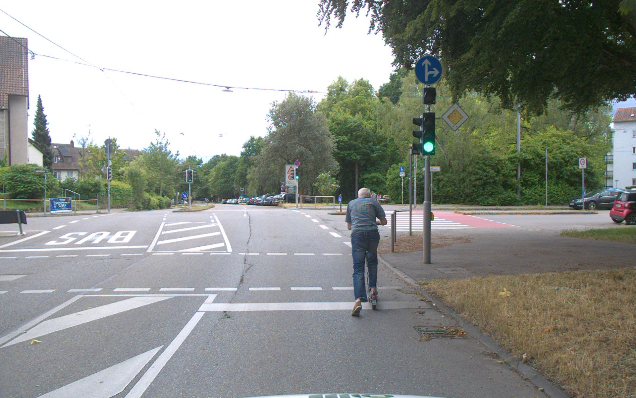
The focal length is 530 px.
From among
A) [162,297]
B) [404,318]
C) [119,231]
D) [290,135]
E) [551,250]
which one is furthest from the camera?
[290,135]

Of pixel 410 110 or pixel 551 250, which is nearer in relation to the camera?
pixel 551 250

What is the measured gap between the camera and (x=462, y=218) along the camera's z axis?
27378mm

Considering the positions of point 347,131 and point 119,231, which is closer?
point 119,231

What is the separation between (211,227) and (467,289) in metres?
15.0

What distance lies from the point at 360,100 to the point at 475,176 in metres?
31.8

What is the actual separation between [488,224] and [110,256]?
17371 millimetres

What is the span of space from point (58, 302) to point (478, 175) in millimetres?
37335

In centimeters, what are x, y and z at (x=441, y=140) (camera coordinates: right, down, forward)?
(1027, -454, 4639)

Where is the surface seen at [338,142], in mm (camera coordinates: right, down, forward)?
(1716, -5812, 60723)

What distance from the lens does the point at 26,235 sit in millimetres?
18339

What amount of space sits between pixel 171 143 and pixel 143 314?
57577mm

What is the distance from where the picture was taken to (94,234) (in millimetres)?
18757

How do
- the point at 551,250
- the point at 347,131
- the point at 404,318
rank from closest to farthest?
the point at 404,318, the point at 551,250, the point at 347,131

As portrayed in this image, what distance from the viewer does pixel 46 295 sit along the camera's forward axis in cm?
801

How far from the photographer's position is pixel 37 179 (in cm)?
3416

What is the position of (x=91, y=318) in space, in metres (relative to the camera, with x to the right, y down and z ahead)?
(-2.83, 1.43, 6.52)

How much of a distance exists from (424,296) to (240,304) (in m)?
2.82

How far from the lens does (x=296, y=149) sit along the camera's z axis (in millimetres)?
49520

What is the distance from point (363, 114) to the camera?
7022cm

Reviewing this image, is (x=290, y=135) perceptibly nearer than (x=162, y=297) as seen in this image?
No

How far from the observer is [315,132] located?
5061cm

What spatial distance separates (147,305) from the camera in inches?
279
